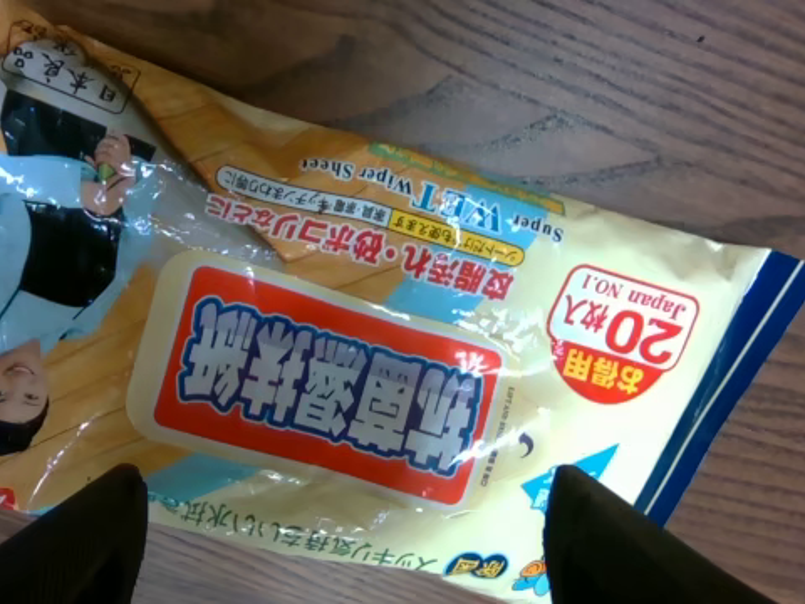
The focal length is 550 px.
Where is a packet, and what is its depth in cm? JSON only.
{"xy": [270, 311], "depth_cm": 13.8}
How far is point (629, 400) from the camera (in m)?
0.147
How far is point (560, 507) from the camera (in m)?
0.084
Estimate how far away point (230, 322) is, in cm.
13.7
